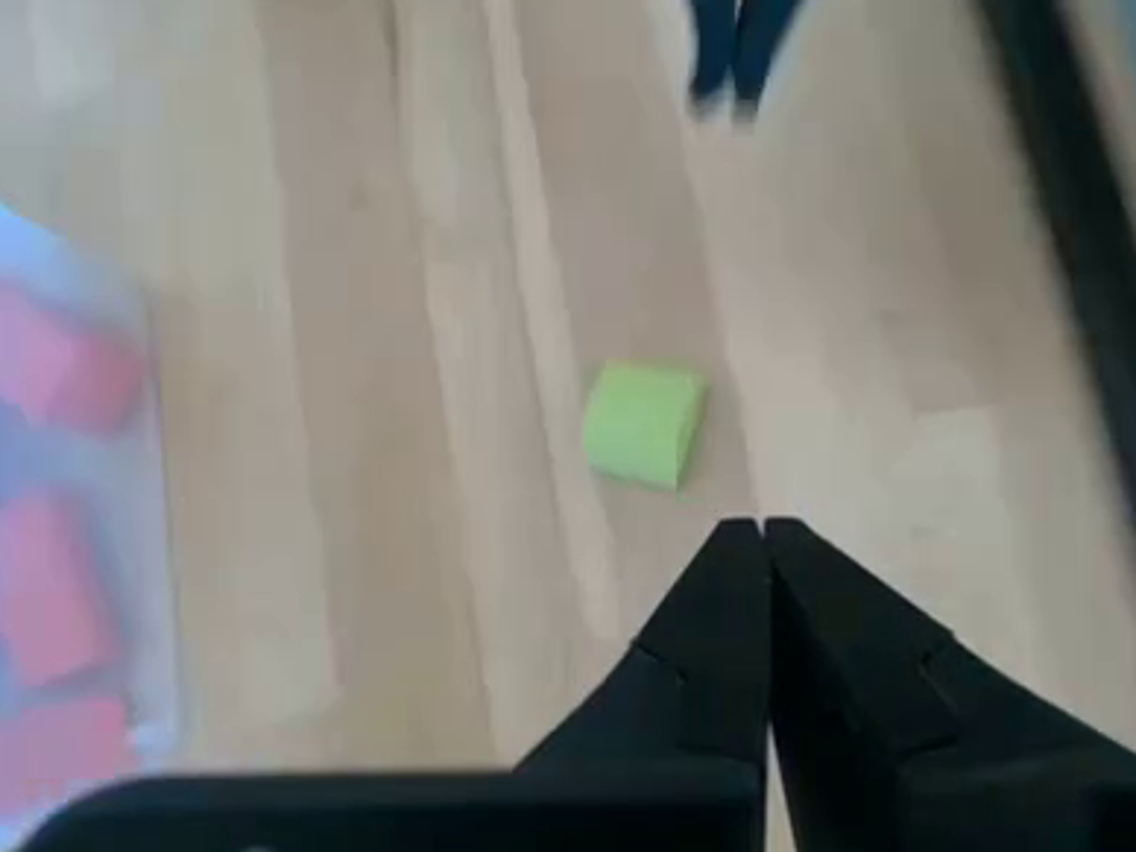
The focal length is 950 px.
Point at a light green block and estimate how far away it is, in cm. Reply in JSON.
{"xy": [648, 399], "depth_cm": 28.8}
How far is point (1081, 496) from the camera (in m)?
0.266
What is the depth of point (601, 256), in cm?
30.5
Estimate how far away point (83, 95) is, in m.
0.353
